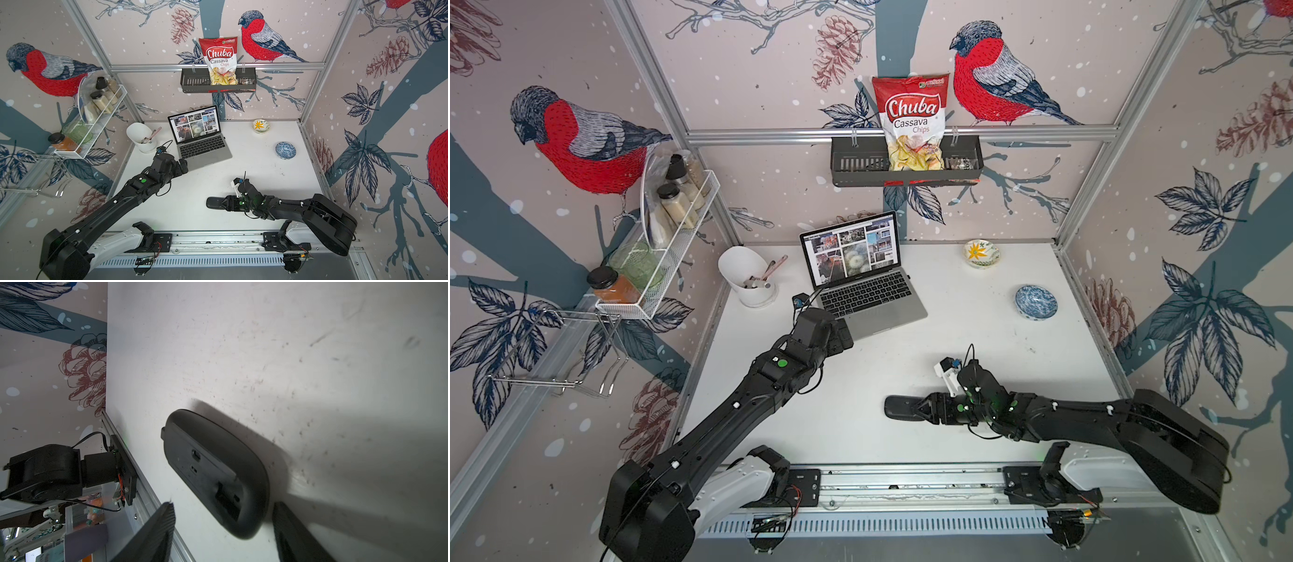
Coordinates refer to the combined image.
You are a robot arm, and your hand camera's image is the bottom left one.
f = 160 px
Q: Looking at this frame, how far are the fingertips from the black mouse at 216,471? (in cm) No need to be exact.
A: around 2 cm
